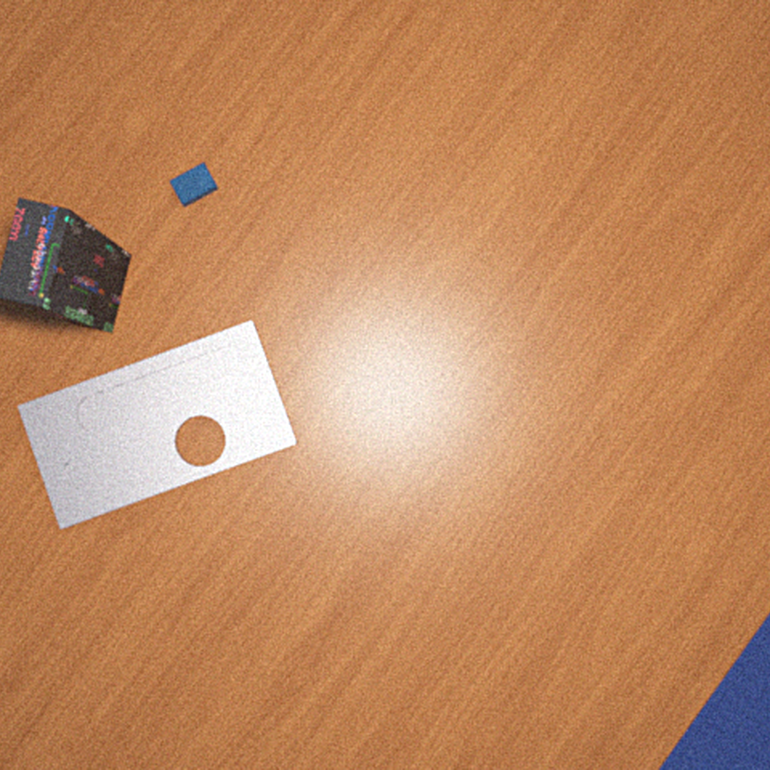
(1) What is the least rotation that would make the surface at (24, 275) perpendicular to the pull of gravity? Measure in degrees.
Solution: about 0°
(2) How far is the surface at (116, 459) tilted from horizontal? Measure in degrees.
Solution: about 0°
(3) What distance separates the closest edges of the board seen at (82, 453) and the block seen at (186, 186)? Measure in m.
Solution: about 0.107 m
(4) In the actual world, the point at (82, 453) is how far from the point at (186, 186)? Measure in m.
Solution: about 0.228 m
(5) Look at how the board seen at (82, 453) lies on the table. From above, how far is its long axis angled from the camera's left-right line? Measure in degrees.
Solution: about 20°
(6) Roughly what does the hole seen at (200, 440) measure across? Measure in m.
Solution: about 0.041 m
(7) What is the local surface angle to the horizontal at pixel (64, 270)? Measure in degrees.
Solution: about 90°
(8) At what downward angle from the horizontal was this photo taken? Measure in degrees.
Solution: about 87°
